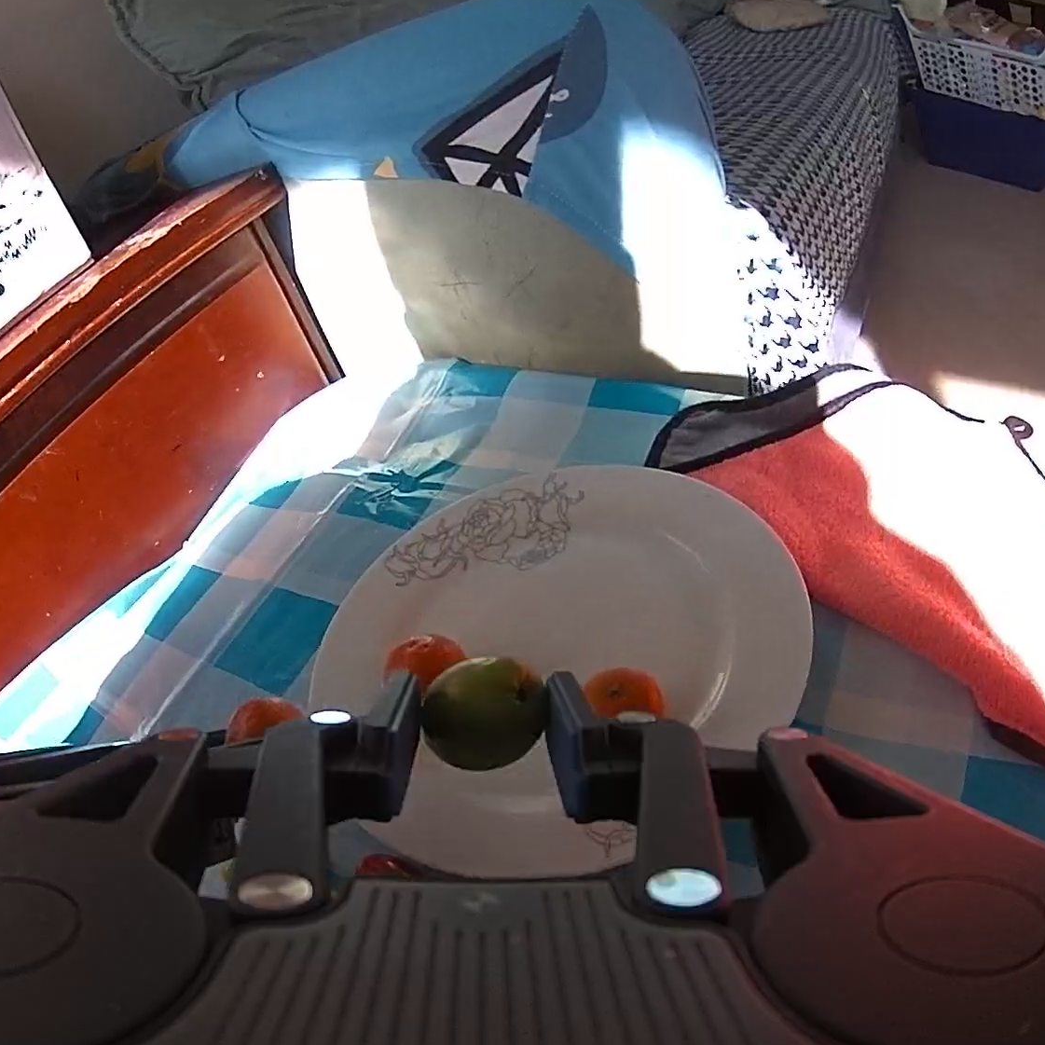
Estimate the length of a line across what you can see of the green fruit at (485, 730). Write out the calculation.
Physical span: about 2.3 cm
Opposite edges: (485, 657), (485, 771)
Apparent span = 771 - 657 = 114 px
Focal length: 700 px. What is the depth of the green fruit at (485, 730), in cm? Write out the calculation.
Depth = focal length * physical span / apparent span = 700 * 2.3 / 114 = 14.1 cm
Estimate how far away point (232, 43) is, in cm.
58.2
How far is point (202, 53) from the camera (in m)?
0.571
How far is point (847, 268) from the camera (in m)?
0.675
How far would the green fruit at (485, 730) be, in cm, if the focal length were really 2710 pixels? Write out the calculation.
Depth = focal length * physical span / apparent span = 2710 * 2.3 / 114 = 54.7 cm
